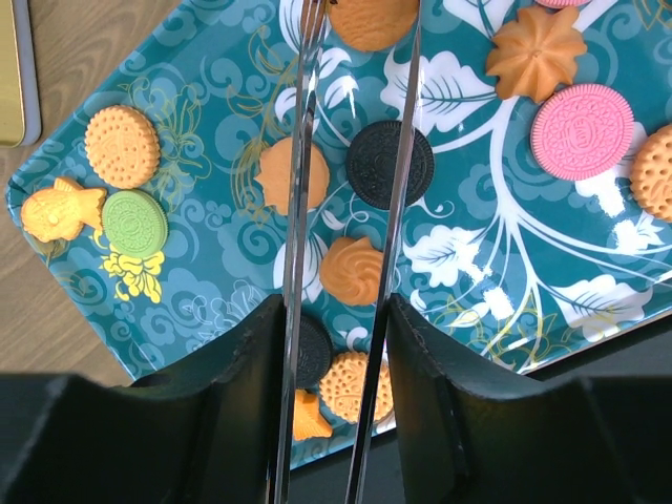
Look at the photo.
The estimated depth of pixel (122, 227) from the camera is 261 millimetres.
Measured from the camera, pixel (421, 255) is 233 millimetres away.
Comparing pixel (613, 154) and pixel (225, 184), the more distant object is pixel (225, 184).
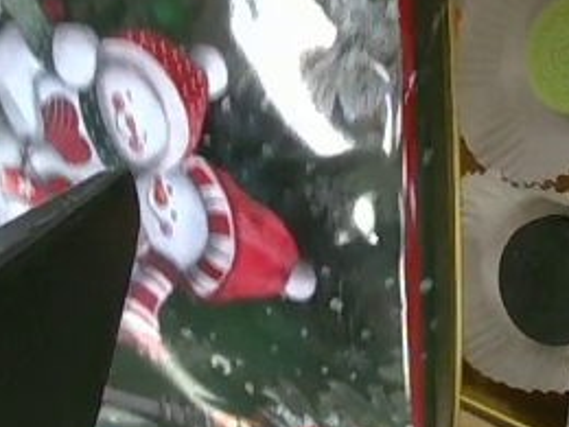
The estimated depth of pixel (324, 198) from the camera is 199 millimetres.
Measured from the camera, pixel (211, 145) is 213 millimetres away.
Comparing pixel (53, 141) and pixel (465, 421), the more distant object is pixel (465, 421).
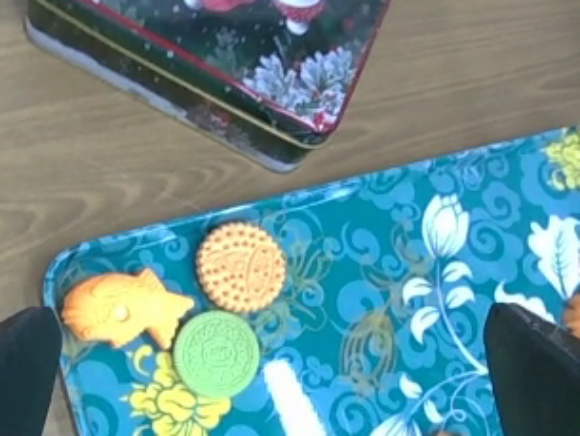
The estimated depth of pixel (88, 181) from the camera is 388 millimetres.
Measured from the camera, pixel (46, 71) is 396 millimetres away.
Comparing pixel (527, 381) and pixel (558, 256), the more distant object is pixel (558, 256).
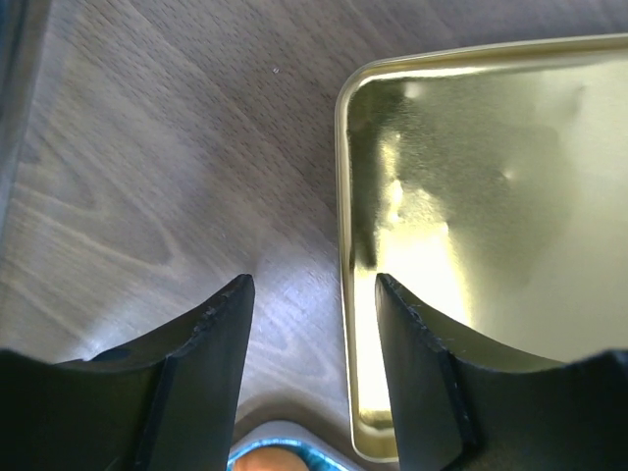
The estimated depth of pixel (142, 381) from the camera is 59 millimetres.
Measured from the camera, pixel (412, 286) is 162 millimetres away.
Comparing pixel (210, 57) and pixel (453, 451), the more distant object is pixel (210, 57).
